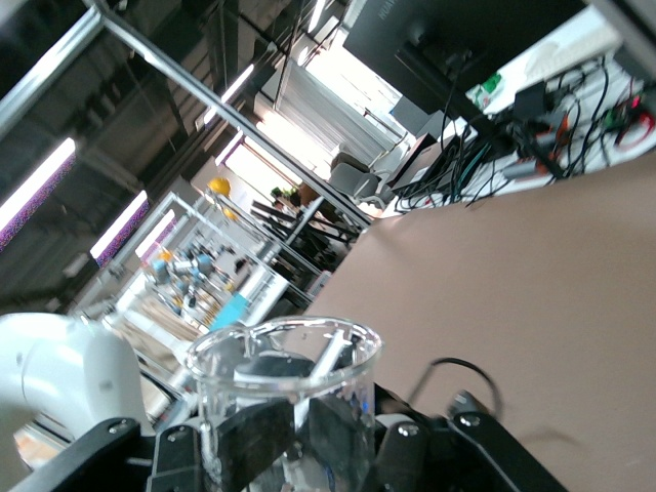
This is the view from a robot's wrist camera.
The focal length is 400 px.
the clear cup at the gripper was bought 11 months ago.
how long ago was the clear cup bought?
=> 11 months ago
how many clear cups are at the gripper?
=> just one
whats closer to the camera point (478, 53) or point (623, 160)
=> Point (623, 160).
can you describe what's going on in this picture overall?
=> it's a tilted view of a big indoor workspace or lab, with a clear cup right in front of a black gripper. there's a brown tabletop on the right with a monitor and a mess of cables behind it. more equipment, chairs and bright windows are in the background under a dark ceiling with strip lights.
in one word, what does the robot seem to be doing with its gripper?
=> grasping
Tell me the distance between the cup located at (285, 384) and point (253, 409). Report lengths in m.
=> Approx. 0.009 m.
Give me the depth of point (548, 107). Report lengths in m.
=> Approx. 0.807 m.
What depth would a depth sensor at the camera report for the cup located at (285, 384), in m?
=> Approx. 0.092 m.
